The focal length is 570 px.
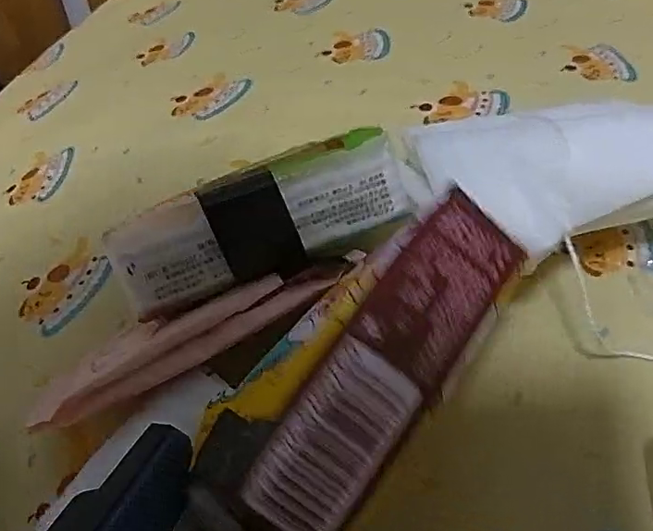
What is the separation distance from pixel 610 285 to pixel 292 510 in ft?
0.371

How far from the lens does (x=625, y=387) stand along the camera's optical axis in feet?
0.413

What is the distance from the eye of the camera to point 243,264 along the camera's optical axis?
12.8 centimetres

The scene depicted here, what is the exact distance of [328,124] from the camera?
22.5 cm

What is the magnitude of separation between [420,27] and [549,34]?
68 millimetres

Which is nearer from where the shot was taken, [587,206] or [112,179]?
[587,206]

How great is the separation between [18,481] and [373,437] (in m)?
0.112

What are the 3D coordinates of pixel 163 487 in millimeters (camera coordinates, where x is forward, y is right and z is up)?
(99, -32, -41)

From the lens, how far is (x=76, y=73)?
314mm

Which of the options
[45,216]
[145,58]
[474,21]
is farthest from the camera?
[145,58]

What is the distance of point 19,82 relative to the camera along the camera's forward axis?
1.086 ft

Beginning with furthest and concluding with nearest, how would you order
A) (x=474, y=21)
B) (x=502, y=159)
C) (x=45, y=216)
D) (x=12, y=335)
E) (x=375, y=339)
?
1. (x=474, y=21)
2. (x=45, y=216)
3. (x=12, y=335)
4. (x=502, y=159)
5. (x=375, y=339)

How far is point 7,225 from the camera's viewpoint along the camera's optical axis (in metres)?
0.220

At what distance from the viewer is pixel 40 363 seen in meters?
0.165

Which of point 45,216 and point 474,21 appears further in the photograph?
point 474,21

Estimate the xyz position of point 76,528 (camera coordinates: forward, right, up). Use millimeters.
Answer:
(78, -42, -41)

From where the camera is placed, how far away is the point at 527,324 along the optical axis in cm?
14.5

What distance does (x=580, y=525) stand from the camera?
10.6 cm

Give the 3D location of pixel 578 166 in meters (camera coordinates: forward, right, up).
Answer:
(0.122, 0.058, 0.023)

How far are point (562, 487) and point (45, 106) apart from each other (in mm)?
310

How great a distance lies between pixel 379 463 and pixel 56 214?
0.185m

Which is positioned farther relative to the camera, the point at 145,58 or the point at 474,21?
the point at 145,58

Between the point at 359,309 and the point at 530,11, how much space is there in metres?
0.261
